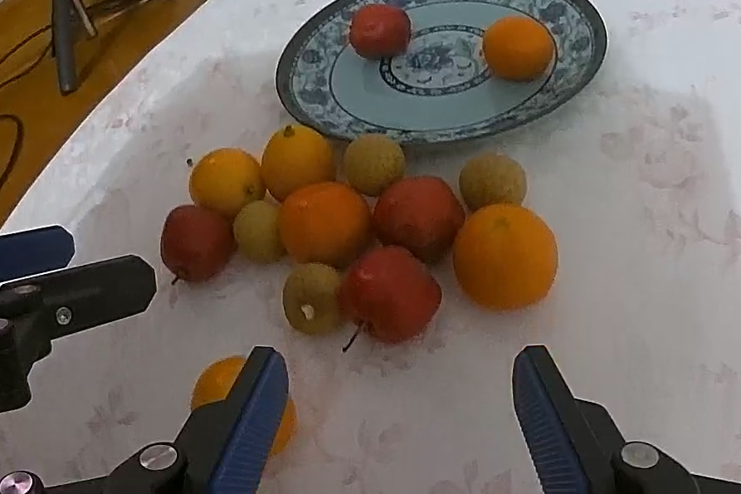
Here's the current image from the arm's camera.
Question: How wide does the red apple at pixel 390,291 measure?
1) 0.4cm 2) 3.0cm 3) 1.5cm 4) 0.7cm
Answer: 2

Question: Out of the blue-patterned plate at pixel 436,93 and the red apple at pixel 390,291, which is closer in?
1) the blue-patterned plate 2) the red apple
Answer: 2

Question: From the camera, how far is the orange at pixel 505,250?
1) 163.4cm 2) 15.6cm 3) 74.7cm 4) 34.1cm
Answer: 2

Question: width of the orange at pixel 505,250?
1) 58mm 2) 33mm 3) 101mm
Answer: 2

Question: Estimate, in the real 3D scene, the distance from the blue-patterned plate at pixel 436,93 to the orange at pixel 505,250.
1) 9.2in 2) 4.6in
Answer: 2

